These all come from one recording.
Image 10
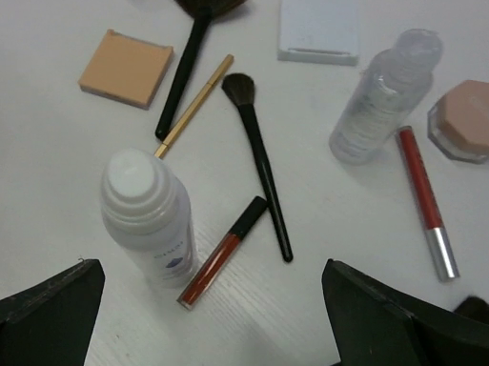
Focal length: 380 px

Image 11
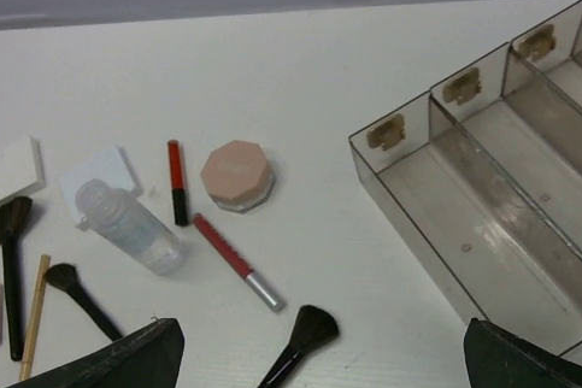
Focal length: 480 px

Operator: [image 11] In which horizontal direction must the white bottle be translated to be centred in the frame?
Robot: right
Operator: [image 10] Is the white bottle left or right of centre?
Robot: right
